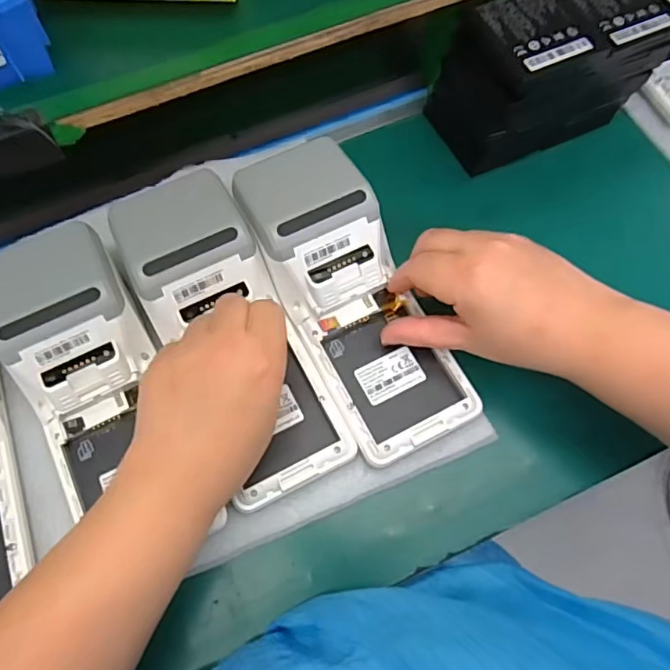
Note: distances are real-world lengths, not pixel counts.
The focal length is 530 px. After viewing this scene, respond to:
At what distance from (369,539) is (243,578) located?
0.077m

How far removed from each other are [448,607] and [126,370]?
21.3 centimetres

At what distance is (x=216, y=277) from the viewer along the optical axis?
317 mm

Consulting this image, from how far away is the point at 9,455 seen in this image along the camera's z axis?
0.310 m

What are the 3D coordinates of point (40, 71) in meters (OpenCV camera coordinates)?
(-0.171, -0.153, 0.294)

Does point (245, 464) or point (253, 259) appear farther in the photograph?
point (253, 259)

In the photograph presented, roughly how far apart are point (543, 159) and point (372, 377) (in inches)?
9.04

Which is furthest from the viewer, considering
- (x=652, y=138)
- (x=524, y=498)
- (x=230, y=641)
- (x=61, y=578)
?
(x=652, y=138)

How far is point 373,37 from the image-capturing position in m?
0.440

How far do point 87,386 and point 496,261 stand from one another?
0.240 metres

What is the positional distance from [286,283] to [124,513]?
0.167 m

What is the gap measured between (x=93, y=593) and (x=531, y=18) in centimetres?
39.8

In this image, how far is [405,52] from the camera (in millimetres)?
445

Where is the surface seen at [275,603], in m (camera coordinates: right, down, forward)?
(-0.035, 0.153, 0.306)

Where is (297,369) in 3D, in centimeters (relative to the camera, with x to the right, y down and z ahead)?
(-2.5, 2.2, 33.5)

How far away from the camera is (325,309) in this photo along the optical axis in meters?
0.337

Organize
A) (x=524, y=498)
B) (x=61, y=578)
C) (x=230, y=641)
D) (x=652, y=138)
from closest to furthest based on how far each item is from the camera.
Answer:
(x=61, y=578), (x=230, y=641), (x=524, y=498), (x=652, y=138)

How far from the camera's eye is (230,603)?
29.9 centimetres

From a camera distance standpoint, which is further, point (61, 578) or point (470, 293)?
point (470, 293)

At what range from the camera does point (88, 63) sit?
305 millimetres

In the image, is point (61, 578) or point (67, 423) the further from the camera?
point (67, 423)

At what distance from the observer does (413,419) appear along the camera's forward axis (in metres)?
0.330

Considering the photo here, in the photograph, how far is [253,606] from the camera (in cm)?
30.2
